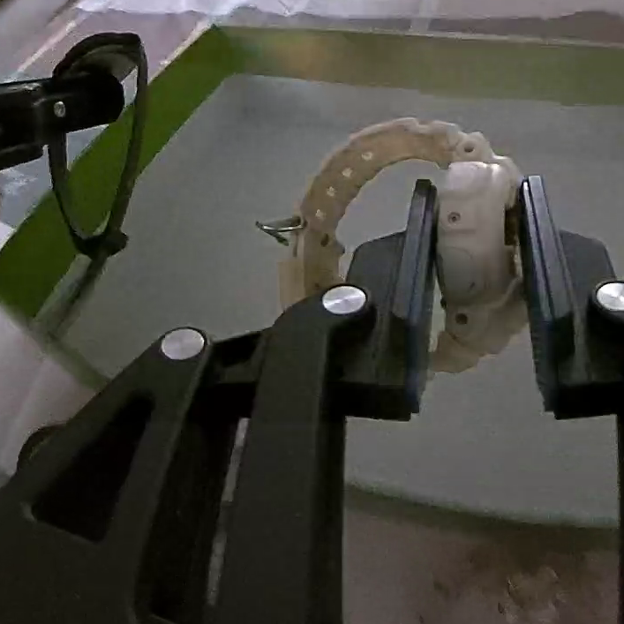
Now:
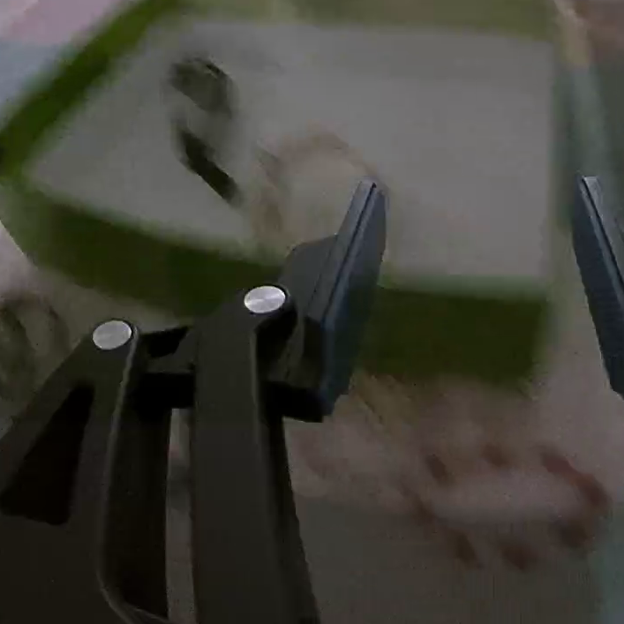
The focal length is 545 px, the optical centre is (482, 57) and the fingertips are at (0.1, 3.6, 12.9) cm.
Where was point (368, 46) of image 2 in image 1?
[468, 102]
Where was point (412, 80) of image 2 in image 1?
[520, 143]
